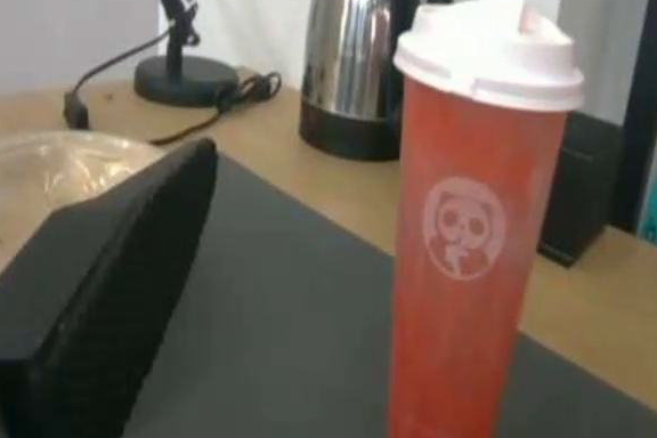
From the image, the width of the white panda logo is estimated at 1.5 inches.
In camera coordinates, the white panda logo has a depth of 9.7 inches.
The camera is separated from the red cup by 9.4 inches.
